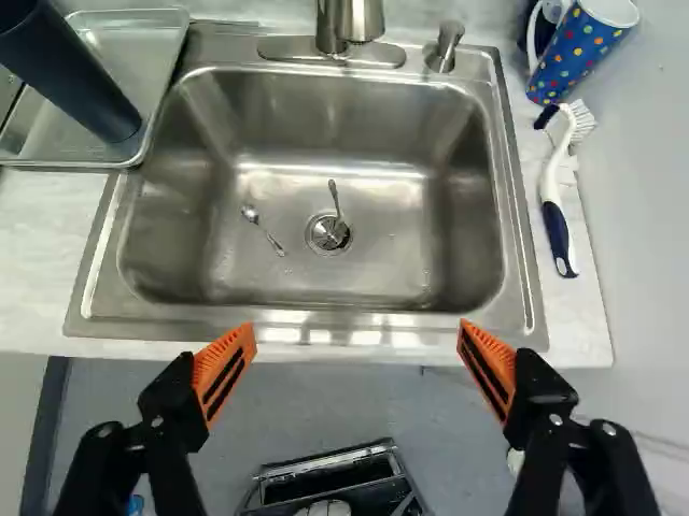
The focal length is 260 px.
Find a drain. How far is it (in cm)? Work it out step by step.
Position in the image: (328, 241)
Opposite edges: (309, 222), (345, 249)
Span in pixels = √((345 − 309)² + (249 − 222)²) = 45 px
Actual span ≈ 10.6 cm
Depth = focal length × actual span ÷ span in pixels = 260 × 10.6 ÷ 45 = 61.2 cm
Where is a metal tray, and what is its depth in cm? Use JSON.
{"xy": [135, 42], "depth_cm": 43.7}
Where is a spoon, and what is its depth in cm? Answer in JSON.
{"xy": [250, 212], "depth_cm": 58.3}
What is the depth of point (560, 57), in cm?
37.2
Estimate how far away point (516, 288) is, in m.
0.358
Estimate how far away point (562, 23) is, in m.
0.351
